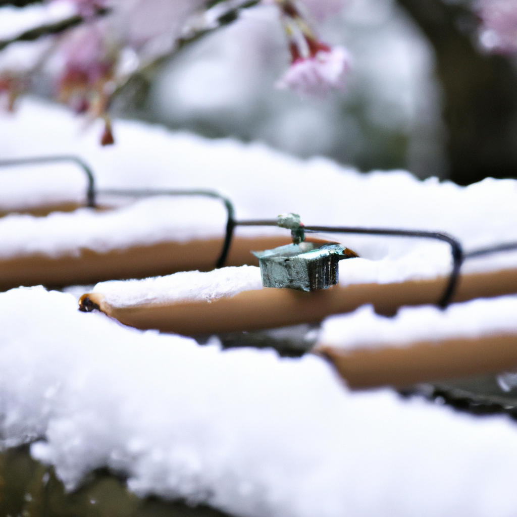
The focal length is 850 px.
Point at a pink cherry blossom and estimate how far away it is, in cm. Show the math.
Pixel: (318, 72)
Opposite edges: (277, 87), (351, 60)
Span in pixels = √((351 - 277)² + (87 - 60)²) = 79 px
Actual span ≈ 3.5 cm
Distance = focal length × actual span / span in pixels = 850 × 3.5 / 79 = 37.7 cm
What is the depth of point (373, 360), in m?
0.235
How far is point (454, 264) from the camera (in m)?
0.266
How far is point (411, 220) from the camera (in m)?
0.340
